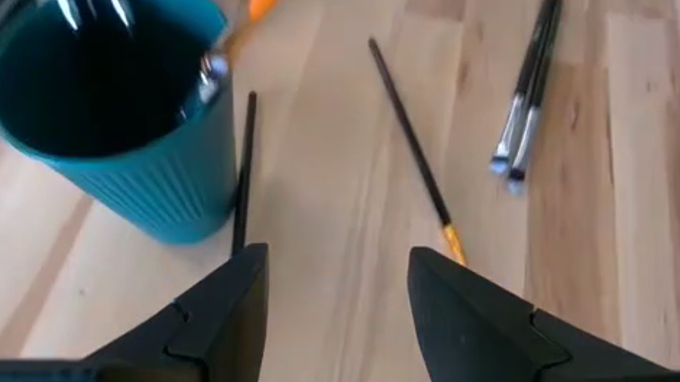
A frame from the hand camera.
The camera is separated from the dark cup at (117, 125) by 19.4 centimeters.
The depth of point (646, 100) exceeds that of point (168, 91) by 8.8 centimeters.
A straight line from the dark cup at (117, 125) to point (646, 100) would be 28.8 centimeters long.
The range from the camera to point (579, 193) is 25.6 centimeters.
